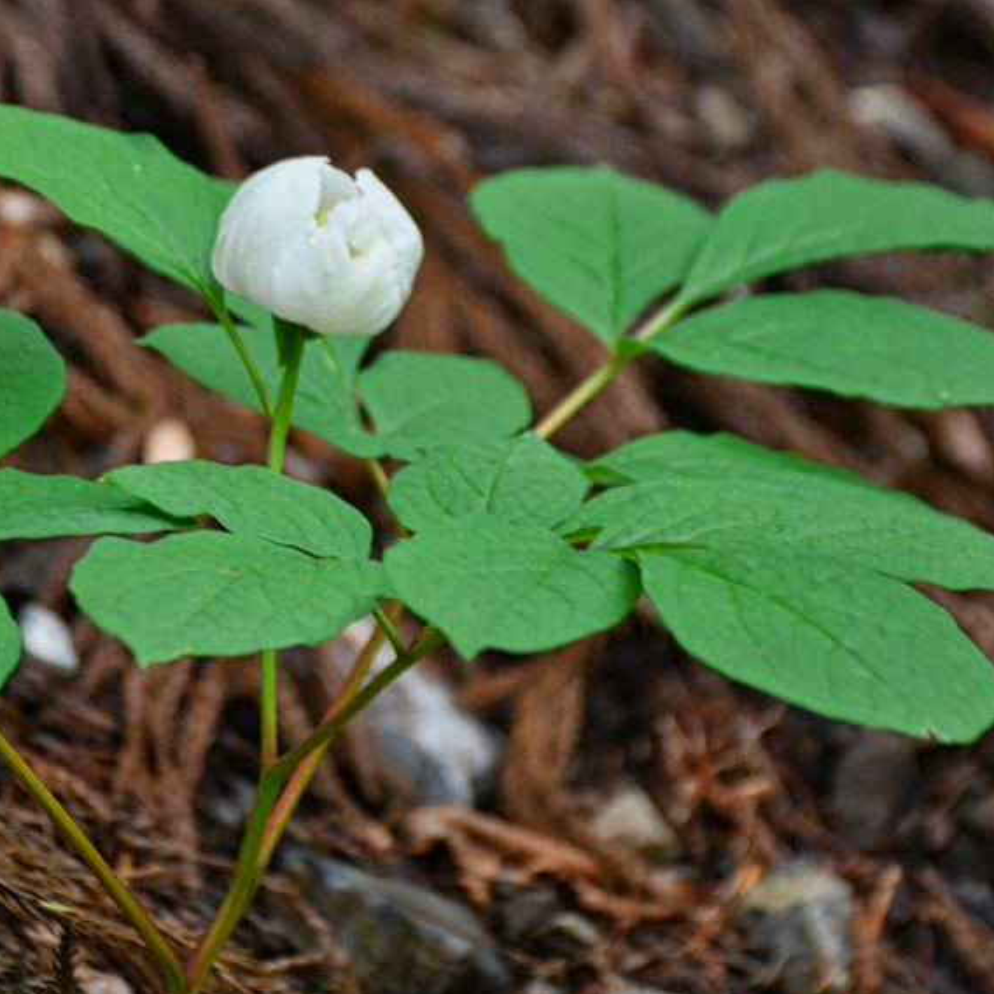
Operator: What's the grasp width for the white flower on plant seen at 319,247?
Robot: 1.6 inches
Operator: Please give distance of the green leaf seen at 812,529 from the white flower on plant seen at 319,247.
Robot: 4.2 inches
